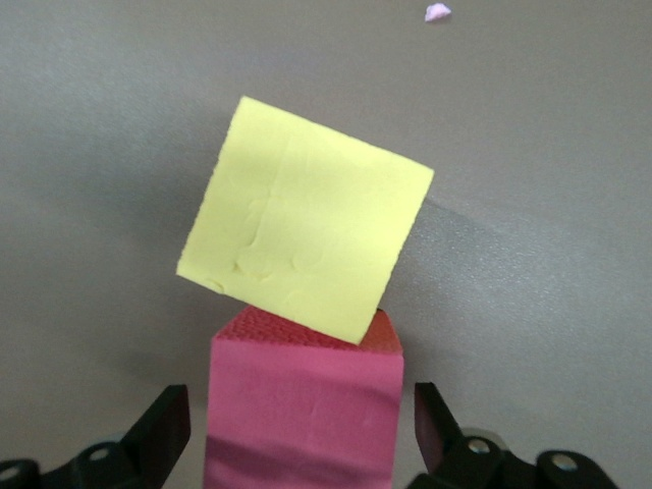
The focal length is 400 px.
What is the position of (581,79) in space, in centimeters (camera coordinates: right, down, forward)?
(10.7, -7.0, 16.5)

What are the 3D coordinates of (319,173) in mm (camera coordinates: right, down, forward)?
(-3, -21, 116)

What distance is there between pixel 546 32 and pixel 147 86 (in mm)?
173

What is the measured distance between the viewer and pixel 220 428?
0.387 ft

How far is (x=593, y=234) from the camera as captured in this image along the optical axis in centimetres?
16.9

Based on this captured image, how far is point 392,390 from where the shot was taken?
0.115 m

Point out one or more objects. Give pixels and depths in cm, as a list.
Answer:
- yellow cube (307, 234): 11.8 cm

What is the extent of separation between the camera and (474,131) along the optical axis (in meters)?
0.168

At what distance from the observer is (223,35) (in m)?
0.170

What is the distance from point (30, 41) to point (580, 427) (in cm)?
29.9

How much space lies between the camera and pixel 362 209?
11.6cm

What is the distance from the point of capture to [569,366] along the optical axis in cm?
17.3

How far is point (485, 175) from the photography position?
0.169 meters

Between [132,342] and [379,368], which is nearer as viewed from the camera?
[379,368]

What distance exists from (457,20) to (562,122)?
6.2cm

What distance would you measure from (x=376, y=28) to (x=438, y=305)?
0.402 feet

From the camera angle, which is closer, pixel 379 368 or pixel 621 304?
pixel 379 368
